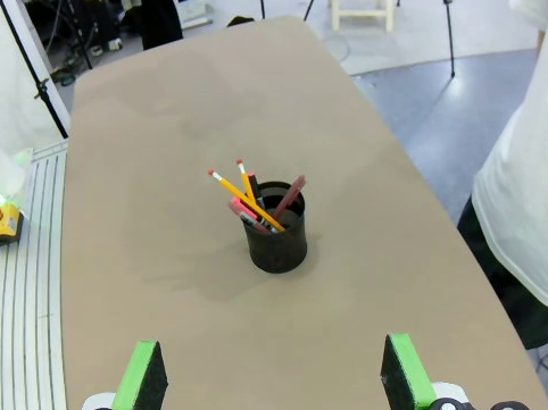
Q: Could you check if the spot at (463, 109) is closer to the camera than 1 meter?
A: no
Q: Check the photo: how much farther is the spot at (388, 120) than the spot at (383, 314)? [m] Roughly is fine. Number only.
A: 1.6
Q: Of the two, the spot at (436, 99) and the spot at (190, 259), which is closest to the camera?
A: spot at (190, 259)
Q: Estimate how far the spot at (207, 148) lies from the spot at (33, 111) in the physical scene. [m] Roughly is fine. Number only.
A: 1.4
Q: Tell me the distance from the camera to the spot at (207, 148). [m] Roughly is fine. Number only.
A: 0.7
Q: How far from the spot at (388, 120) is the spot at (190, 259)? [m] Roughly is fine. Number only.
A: 1.8
